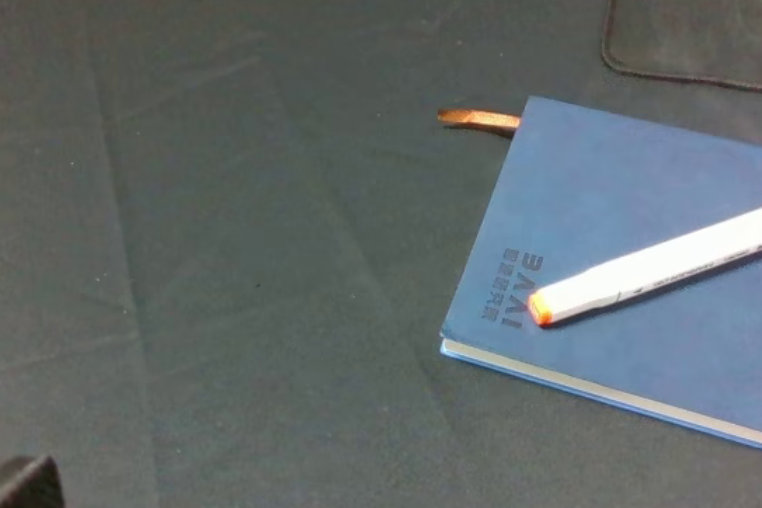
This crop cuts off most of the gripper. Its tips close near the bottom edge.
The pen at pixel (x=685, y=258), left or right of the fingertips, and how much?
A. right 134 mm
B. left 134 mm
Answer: A.
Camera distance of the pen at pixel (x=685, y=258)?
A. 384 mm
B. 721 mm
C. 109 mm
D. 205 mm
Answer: A.
